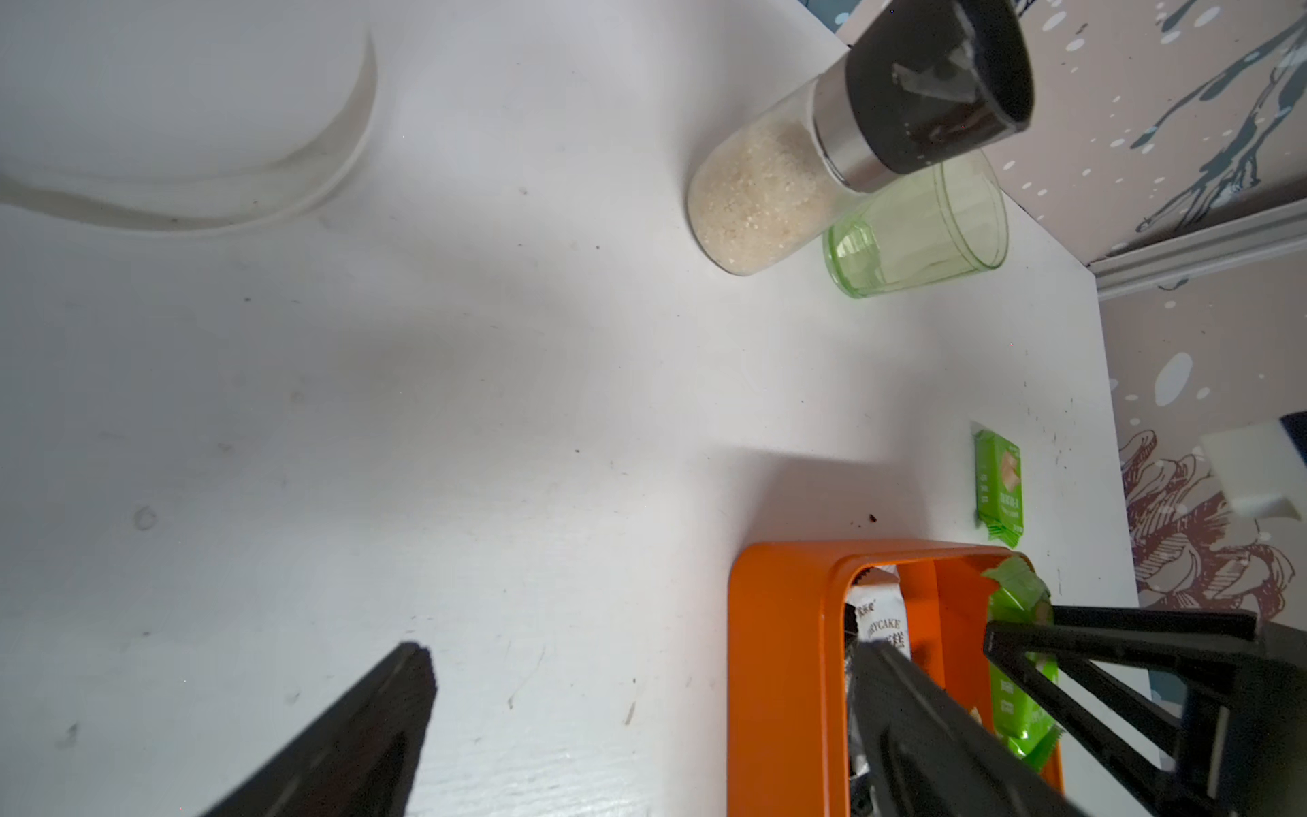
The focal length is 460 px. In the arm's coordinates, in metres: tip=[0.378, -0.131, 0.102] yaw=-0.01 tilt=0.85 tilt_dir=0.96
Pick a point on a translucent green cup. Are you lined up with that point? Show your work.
Translucent green cup: pixel (928, 231)
Where the gripper would land if it went straight down: (515, 591)
Gap right in the picture ≈ 0.187 m
Gap up in the picture ≈ 0.161 m
Picture right, in the arm's axes = (cos(yaw), sin(yaw)) = (cos(-0.01), sin(-0.01)) = (1.000, -0.010)
Picture up, in the arm's axes = (-sin(yaw), cos(yaw)) = (0.010, 1.000)
Move = gap right * picture right + gap up * picture up = 0.187 * (1.000, -0.010) + 0.161 * (0.010, 1.000) = (0.189, 0.159) m
New position = tip + move = (0.378, -0.131) + (0.189, 0.159) = (0.567, 0.028) m
Length of the move = sqrt(0.189^2 + 0.159^2) = 0.247 m
Lined up (within 0.02 m)? 0.247 >= 0.02, so no
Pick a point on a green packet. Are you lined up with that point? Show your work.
Green packet: pixel (1001, 515)
Where the gripper would land if it went straight down: (515, 591)
Gap right in the picture ≈ 0.364 m
Gap up in the picture ≈ 0.021 m
Picture right, in the arm's axes = (cos(yaw), sin(yaw)) = (cos(-0.01), sin(-0.01)) = (1.000, -0.010)
Picture up, in the arm's axes = (-sin(yaw), cos(yaw)) = (0.010, 1.000)
Move = gap right * picture right + gap up * picture up = 0.364 * (1.000, -0.010) + 0.021 * (0.010, 1.000) = (0.364, 0.017) m
New position = tip + move = (0.378, -0.131) + (0.364, 0.017) = (0.742, -0.114) m
Length of the move = sqrt(0.364^2 + 0.017^2) = 0.364 m
Lined up (within 0.02 m)? 0.364 >= 0.02, so no
